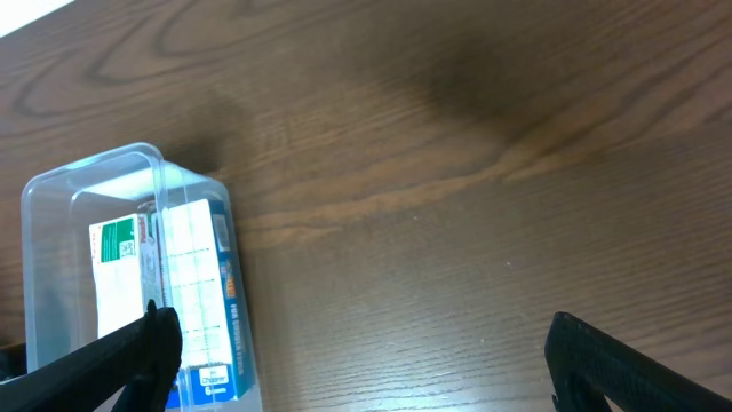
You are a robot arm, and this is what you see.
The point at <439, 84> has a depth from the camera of 31.3cm.
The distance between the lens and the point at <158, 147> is 38.0cm.
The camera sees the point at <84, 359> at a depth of 6.9cm.
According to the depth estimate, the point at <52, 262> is 29.1cm from the camera.
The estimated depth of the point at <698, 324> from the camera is 25.1cm.
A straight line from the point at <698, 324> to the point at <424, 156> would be 22.3cm long.
